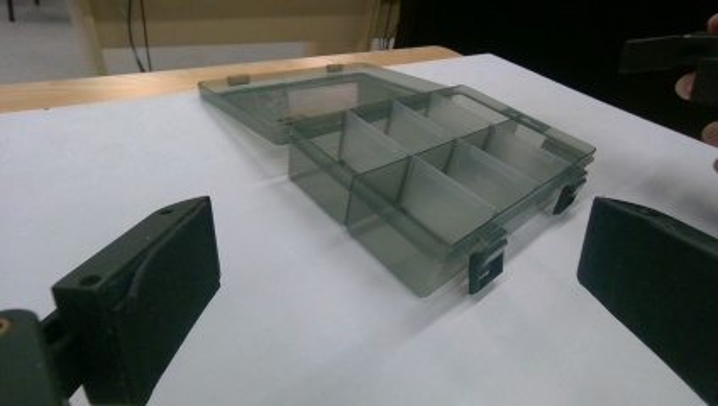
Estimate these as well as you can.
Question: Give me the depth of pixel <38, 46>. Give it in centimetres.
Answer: 194.7 cm.

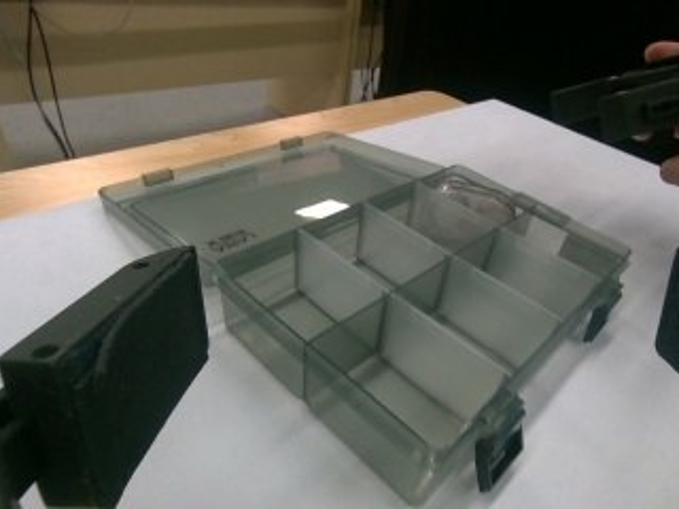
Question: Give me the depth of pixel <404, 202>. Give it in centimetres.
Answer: 29.4 cm.

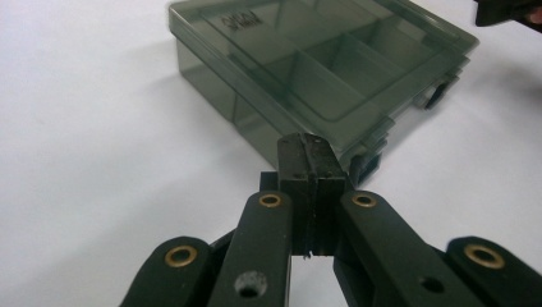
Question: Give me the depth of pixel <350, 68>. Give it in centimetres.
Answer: 18.0 cm.

